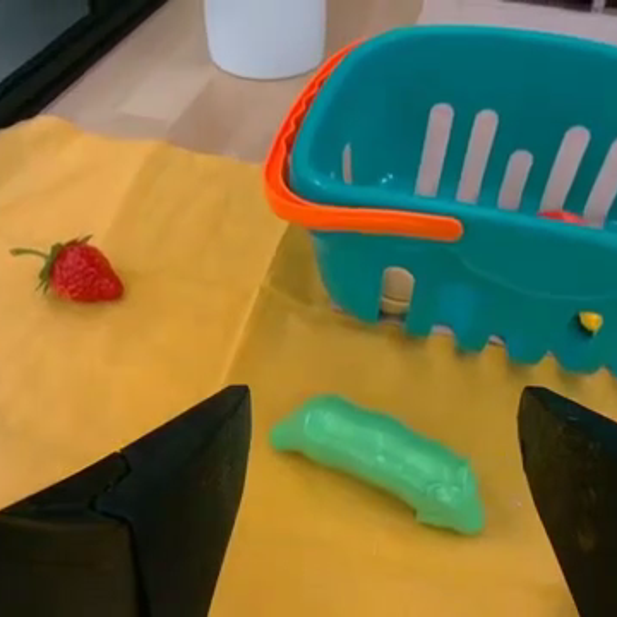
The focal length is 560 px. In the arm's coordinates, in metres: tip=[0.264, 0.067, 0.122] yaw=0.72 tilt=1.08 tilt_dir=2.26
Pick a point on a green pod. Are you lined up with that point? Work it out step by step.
Green pod: pixel (379, 461)
Going straight down, the gripper lands at: (349, 592)
Gap right in the picture: about 0.011 m
Gap up in the picture: about 0.041 m
Picture right, in the arm's axes = (cos(yaw), sin(yaw)) = (cos(0.72), sin(0.72)) = (0.752, 0.659)
Picture up, in the arm's axes = (-sin(yaw), cos(yaw)) = (-0.659, 0.752)
Move = gap right * picture right + gap up * picture up = 0.011 * (0.752, 0.659) + 0.041 * (-0.659, 0.752) = (-0.019, 0.038) m
Target = tip + move = (0.264, 0.067) + (-0.019, 0.038) = (0.245, 0.105) m
Distance to move = sqrt((-0.019)^2 + 0.038^2) = 0.042 m
Lined up (within 0.02 m)? 0.042 >= 0.02, so no
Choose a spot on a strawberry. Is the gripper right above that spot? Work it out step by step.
Strawberry: pixel (81, 271)
Going straight down, the gripper lands at: (349, 592)
Gap right in the picture: about -0.132 m
Gap up in the picture: about 0.138 m
Picture right, in the arm's axes = (cos(yaw), sin(yaw)) = (cos(0.72), sin(0.72)) = (0.752, 0.659)
Picture up, in the arm's axes = (-sin(yaw), cos(yaw)) = (-0.659, 0.752)
Move = gap right * picture right + gap up * picture up = -0.132 * (0.752, 0.659) + 0.138 * (-0.659, 0.752) = (-0.190, 0.017) m
Target = tip + move = (0.264, 0.067) + (-0.190, 0.017) = (0.074, 0.084) m
Distance to move = sqrt((-0.190)^2 + 0.017^2) = 0.191 m
Lined up (within 0.02 m)? 0.191 >= 0.02, so no
